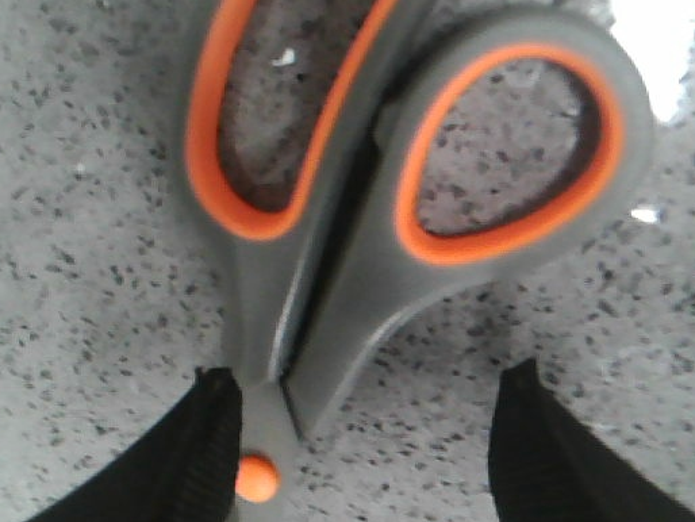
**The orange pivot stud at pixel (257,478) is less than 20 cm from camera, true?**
yes

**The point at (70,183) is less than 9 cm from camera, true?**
no

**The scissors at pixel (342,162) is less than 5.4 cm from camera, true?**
no

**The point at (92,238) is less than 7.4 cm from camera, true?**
no

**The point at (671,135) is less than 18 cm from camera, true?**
yes

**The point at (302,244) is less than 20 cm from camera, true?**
yes

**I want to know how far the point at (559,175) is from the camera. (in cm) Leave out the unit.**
11.4

